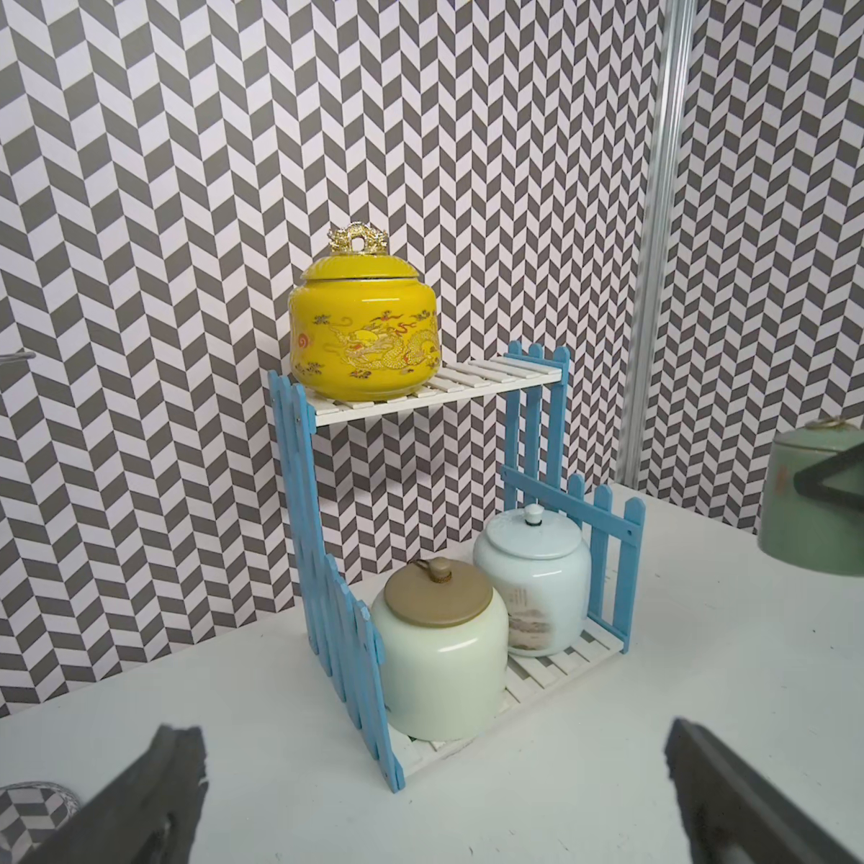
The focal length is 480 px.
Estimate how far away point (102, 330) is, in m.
0.461
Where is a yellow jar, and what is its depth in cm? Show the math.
Pixel: (362, 310)
Edge pixels: (359, 223), (368, 400)
Span in pixels = √((368 − 359)² + (400 − 223)²) = 177 px
Physical span ≈ 14.0 cm
Distance = focal length × physical span ÷ span in pixels = 480 × 14.0 ÷ 177 = 38.0 cm
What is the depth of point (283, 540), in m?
0.616
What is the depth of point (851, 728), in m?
0.435
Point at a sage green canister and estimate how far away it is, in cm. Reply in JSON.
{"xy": [827, 538], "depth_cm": 34.3}
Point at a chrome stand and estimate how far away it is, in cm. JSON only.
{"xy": [60, 805], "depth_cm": 37.8}
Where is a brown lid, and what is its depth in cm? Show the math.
Pixel: (438, 592)
Edge pixels: (384, 592), (492, 592)
Span in pixels = 492 − 384 = 108 px
Physical span ≈ 9.5 cm
Distance = focal length × physical span ÷ span in pixels = 480 × 9.5 ÷ 108 = 42.2 cm
